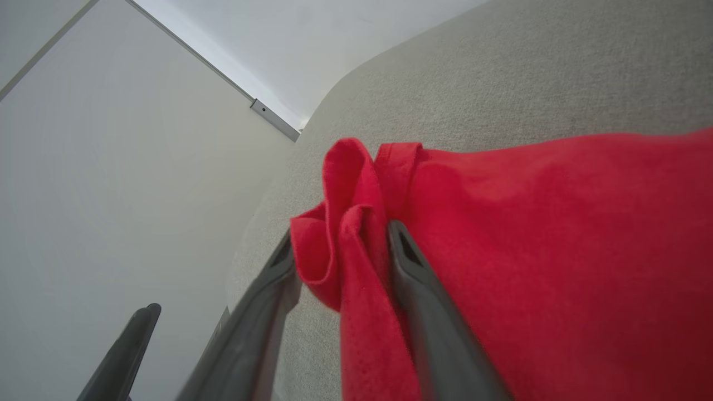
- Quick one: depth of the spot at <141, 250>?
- roughly 25.6 in
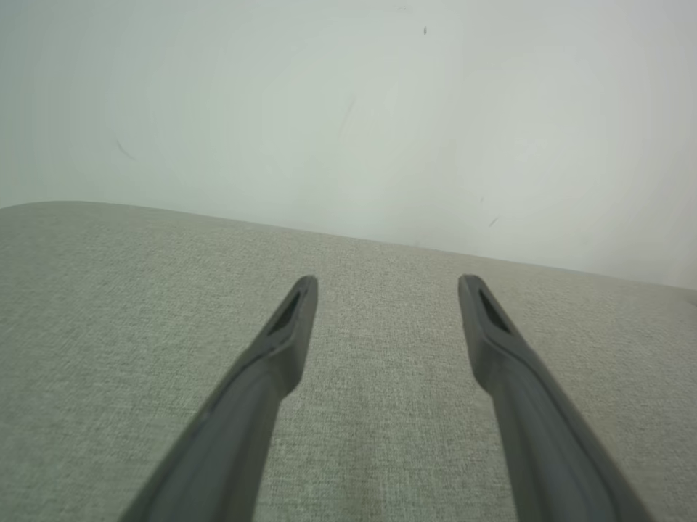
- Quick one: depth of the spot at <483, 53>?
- roughly 18.0 in
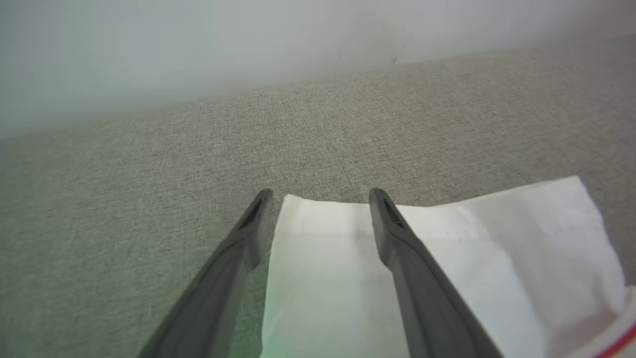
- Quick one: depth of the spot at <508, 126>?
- roughly 5.5 in
